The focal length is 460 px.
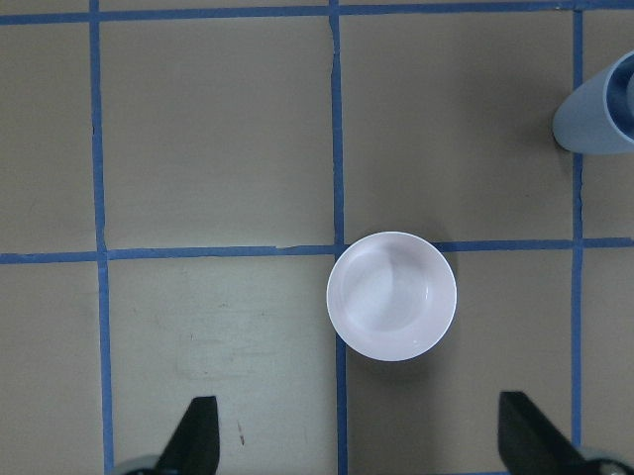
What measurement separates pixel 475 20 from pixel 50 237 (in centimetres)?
48.2

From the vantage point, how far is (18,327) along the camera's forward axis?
1.548ft

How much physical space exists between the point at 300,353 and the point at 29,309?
0.928 feet

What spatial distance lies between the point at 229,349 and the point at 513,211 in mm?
322

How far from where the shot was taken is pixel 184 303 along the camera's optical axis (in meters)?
0.47

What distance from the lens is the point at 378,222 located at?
46.7cm

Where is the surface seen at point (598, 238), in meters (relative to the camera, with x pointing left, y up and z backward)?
(-0.283, 0.000, -0.466)

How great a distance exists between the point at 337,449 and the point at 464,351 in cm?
16.5

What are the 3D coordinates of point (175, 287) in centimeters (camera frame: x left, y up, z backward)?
(14.7, -4.9, -47.0)

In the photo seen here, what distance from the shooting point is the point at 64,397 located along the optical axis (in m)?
0.47

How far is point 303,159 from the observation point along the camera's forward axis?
46.5 cm

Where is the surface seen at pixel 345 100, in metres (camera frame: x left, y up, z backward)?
(-0.026, 0.140, -0.463)

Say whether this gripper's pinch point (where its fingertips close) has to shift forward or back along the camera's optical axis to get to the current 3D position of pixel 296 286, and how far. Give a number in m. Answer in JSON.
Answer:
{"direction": "forward", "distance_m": 0.309}

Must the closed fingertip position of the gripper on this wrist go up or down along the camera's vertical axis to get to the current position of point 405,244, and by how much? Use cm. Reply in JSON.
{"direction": "up", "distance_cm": 5.2}

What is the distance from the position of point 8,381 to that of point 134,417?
136mm

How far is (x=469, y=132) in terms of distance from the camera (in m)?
0.46

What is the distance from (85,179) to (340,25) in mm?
301

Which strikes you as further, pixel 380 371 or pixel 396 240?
pixel 380 371

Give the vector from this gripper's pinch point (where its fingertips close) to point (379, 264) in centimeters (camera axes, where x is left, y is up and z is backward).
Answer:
(-4.8, 3.2, -30.3)

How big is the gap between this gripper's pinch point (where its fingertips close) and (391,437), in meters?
0.35

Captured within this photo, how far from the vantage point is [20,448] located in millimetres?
476

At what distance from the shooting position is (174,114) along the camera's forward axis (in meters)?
0.46

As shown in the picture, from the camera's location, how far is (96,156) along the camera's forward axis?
0.47 m

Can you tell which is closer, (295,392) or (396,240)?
(396,240)
